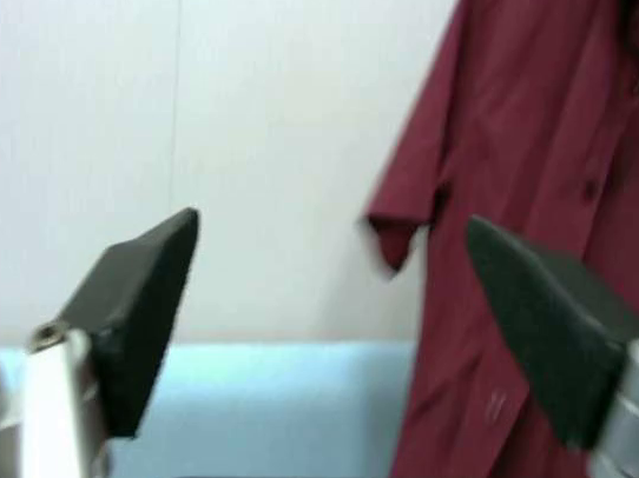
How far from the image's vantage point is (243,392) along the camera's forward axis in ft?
1.770

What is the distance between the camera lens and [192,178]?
0.539 metres

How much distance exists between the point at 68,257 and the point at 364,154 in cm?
45.1

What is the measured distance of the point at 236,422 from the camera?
1.710ft

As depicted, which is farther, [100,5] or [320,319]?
[320,319]

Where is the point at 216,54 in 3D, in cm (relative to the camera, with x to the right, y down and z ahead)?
(-14.7, -19.6, 53.2)

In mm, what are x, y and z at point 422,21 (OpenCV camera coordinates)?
(175, -279, 658)

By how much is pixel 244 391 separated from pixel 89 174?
0.305m

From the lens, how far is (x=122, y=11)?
1.573ft

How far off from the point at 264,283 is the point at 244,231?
7.1cm

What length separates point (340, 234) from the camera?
642 mm

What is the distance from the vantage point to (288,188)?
1.959 feet

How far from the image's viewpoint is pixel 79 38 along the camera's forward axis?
0.464 meters

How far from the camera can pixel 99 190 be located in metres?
0.493

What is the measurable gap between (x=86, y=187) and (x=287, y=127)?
0.285 metres

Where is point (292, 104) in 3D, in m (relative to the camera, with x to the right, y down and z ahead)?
(-0.042, -0.155, 0.584)

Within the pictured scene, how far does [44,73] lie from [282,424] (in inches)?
18.25

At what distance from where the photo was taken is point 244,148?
1.848 feet

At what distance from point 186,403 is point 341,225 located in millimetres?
312

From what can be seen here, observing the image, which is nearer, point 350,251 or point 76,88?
point 76,88
